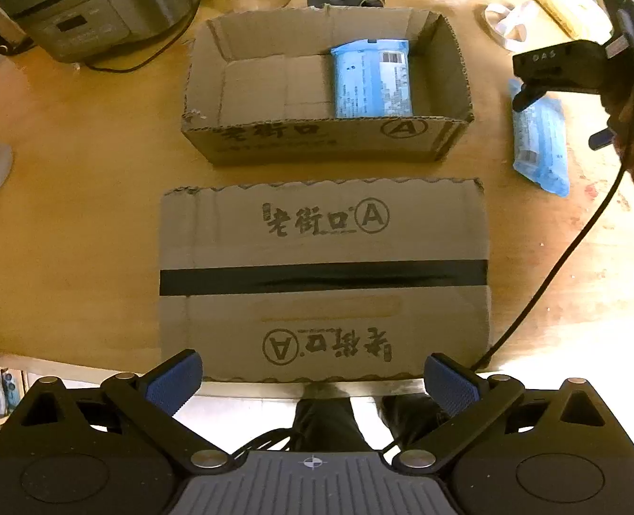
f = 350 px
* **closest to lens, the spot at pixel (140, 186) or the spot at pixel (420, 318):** The spot at pixel (420, 318).
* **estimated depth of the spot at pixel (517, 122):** 305 mm.
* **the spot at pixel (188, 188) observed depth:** 224 mm.
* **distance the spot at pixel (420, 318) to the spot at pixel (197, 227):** 152 mm.
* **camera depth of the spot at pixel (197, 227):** 219 mm.
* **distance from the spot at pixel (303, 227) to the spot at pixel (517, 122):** 267 mm.
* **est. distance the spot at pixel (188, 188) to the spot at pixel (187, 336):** 98 mm.
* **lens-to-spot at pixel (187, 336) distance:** 213 mm.
